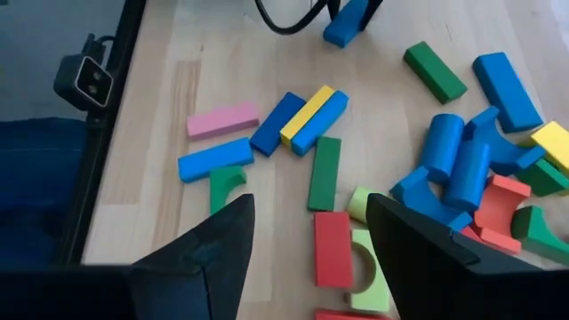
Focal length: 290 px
the red block @ 332,241 - width = 2.8 cm
the red block @ 332,241 maximum length = 5.8 cm
the yellow-green arch block @ 370,300 to the red block @ 332,241 straight line = 5.2 cm
